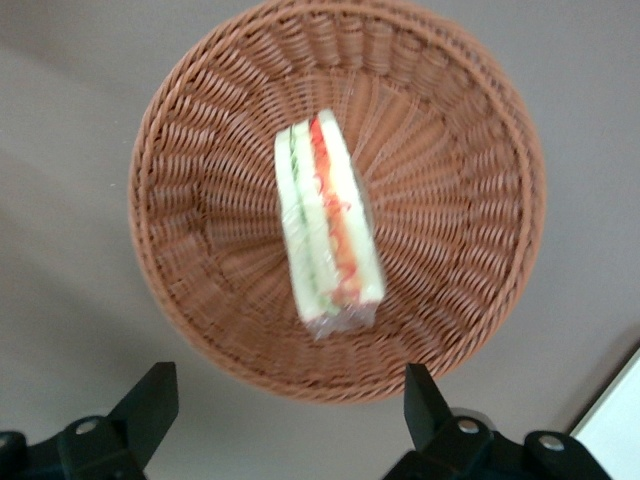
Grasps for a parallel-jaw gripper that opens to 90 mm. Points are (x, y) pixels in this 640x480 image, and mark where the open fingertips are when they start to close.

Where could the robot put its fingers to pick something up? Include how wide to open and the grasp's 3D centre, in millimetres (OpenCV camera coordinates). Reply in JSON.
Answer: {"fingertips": [[259, 241], [389, 200]], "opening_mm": 83, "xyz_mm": [0, -14, 235]}

